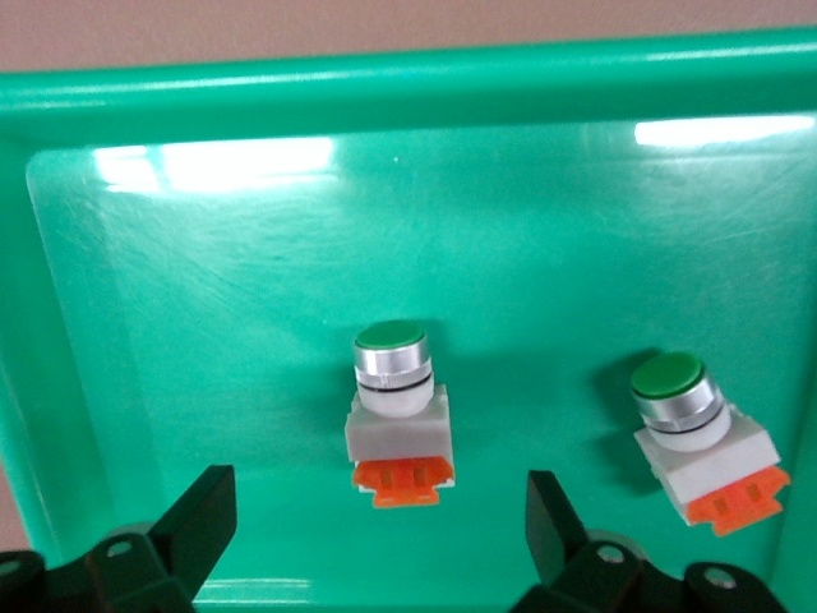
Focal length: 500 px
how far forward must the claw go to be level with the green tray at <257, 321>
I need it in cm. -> around 3.4 centimeters
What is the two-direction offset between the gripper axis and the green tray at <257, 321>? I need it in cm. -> 5.1 centimeters left, then 5.6 centimeters up
